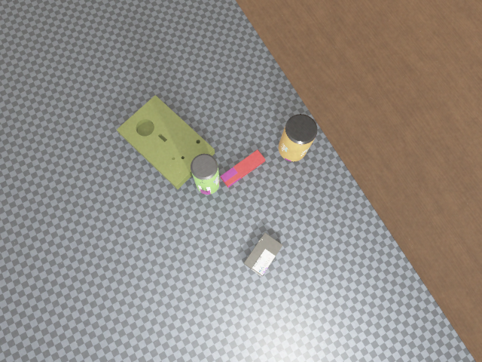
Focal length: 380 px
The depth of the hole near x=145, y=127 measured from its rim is 16 mm.
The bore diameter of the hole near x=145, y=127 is 41 mm.
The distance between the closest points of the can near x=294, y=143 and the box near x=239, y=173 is 39 mm.
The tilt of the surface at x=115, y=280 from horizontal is 0 deg.
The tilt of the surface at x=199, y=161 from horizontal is 1 deg.
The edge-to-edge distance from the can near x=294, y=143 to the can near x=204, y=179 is 152 mm.
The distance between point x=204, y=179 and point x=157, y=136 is 198 mm.
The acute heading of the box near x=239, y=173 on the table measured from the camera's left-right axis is 37 deg.
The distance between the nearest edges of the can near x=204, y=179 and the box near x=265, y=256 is 141 mm.
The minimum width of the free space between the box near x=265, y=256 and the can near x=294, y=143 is 176 mm.
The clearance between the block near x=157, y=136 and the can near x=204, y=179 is 12 mm.
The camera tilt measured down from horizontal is 75 deg.
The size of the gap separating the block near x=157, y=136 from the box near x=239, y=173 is 50 mm.
